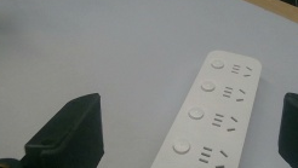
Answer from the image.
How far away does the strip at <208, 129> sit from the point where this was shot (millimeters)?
241 millimeters
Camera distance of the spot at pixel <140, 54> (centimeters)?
39 centimeters
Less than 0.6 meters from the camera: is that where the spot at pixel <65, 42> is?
yes
